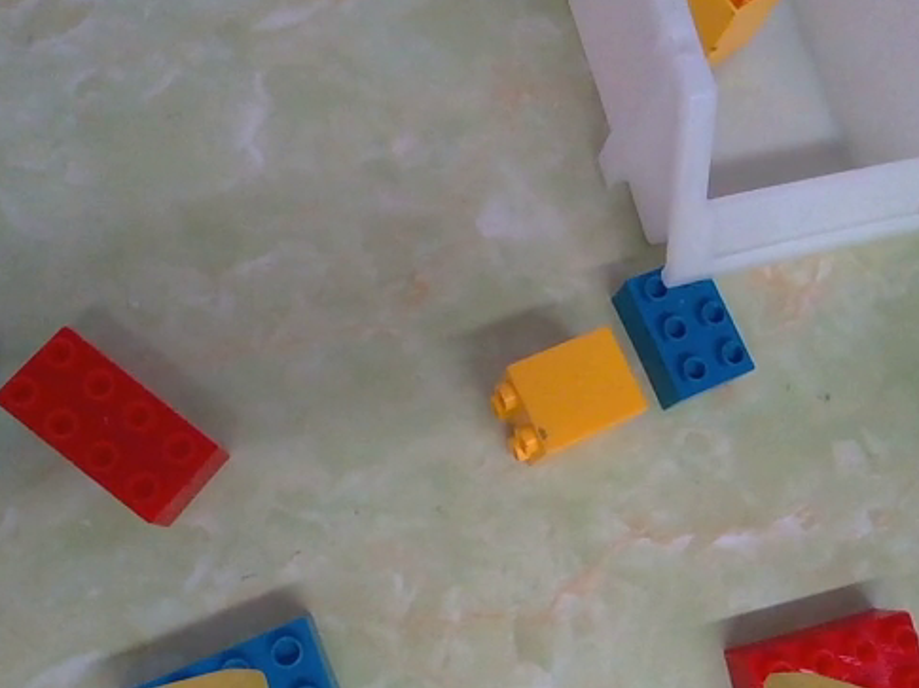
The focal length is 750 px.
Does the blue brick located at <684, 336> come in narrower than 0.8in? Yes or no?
No
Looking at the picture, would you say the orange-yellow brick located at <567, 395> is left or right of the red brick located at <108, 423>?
right
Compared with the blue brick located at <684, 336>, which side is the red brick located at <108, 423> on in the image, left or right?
left
